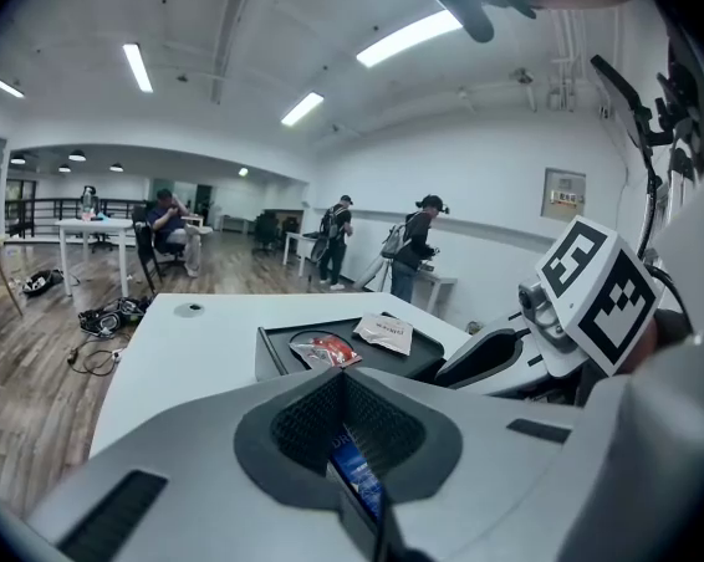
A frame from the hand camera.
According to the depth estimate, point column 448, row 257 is 231cm from the camera.
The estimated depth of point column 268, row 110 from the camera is 278cm.
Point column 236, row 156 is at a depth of 306cm.
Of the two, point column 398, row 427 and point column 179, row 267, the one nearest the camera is point column 398, row 427.
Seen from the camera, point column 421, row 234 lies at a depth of 171cm.
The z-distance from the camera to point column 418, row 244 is 174cm.
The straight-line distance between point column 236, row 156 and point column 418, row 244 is 398cm.
